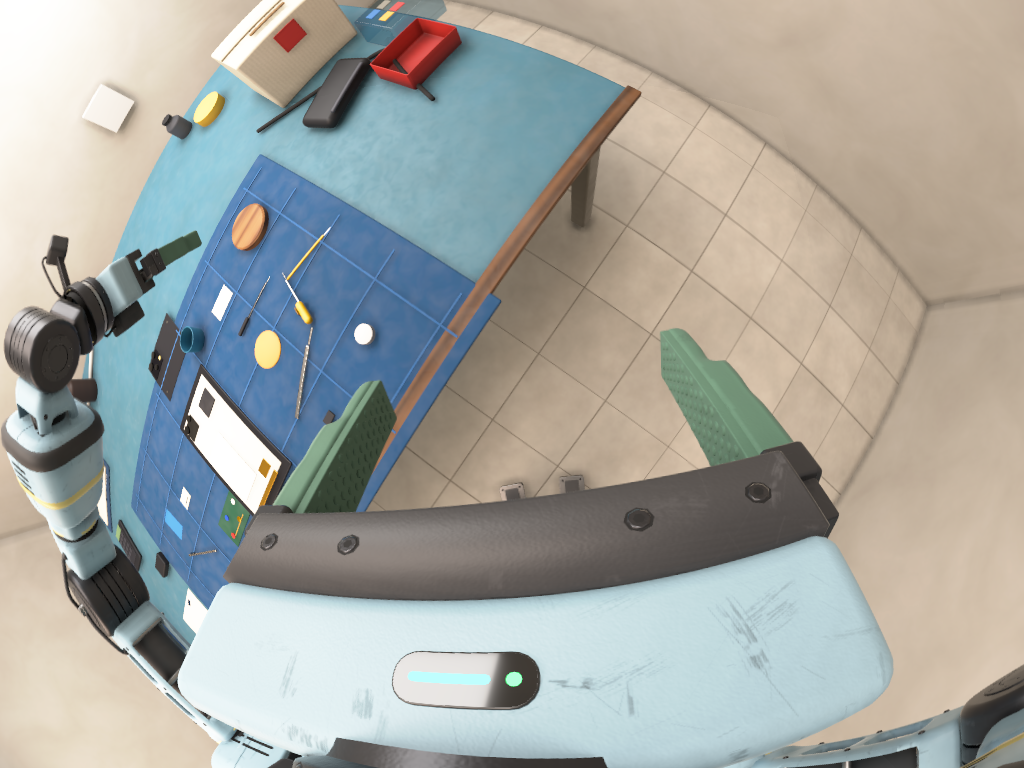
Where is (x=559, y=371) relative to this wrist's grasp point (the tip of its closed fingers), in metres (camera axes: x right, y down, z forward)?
(0.170, -0.043, 1.277)

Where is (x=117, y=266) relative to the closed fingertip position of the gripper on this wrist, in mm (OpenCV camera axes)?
(-384, -111, 78)

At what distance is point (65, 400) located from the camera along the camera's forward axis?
19.6cm

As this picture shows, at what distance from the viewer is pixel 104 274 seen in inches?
8.79

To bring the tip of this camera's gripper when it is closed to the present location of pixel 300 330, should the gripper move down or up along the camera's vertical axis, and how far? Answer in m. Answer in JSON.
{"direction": "up", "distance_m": 0.112}

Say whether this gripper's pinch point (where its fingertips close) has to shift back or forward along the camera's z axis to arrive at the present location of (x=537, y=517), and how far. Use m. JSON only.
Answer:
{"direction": "back", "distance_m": 0.091}

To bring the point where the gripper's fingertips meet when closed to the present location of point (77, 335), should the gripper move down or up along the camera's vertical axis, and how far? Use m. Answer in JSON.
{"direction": "up", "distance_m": 0.042}

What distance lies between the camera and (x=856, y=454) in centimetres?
125.7

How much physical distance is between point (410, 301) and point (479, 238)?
17.7 centimetres

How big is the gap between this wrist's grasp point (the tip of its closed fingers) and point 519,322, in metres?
1.309

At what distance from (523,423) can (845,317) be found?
4.809 ft

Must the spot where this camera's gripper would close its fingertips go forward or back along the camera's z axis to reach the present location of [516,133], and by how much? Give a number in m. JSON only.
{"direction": "forward", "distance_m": 0.533}

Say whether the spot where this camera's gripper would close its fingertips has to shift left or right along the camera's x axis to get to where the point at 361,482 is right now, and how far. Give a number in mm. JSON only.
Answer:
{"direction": "left", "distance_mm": 55}

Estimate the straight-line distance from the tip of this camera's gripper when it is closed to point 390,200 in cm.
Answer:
73.2

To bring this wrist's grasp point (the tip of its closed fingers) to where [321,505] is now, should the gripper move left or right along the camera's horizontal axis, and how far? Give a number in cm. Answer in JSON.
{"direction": "left", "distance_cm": 5.8}

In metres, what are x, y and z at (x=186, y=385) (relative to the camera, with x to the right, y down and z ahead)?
(-0.893, 0.004, 0.824)

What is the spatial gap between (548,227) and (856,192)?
137.7cm

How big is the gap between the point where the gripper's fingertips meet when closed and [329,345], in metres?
0.710

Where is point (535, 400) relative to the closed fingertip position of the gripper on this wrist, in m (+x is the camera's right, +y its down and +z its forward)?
(0.083, 0.063, 1.293)

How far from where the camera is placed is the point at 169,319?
0.826 metres
